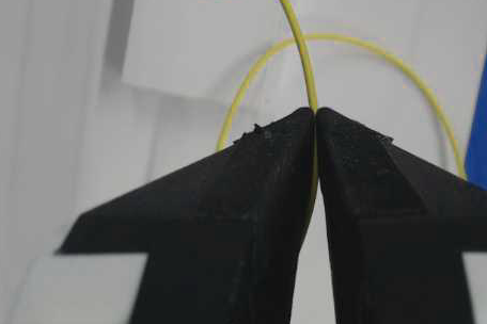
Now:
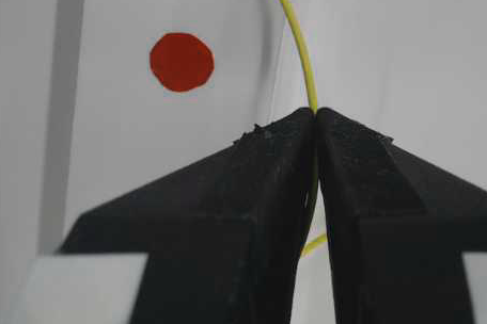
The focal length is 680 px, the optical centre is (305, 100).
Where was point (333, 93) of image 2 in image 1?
out of view
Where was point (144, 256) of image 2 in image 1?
on the gripper
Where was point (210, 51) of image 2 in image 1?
out of view
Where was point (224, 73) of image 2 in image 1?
out of view
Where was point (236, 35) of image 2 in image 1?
out of view
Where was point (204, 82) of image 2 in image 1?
out of view
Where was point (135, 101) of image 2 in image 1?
out of view
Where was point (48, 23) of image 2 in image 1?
out of view
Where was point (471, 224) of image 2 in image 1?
on the gripper
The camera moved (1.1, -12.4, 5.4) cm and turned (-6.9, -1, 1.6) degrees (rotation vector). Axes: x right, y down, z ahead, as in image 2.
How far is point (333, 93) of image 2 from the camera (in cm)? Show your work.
Match in image 1: out of view, so can't triangulate
Estimated depth ~ 20.4 cm
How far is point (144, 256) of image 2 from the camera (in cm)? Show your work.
Match in image 1: it moves with the camera, so can't triangulate
Estimated depth ~ 7.0 cm
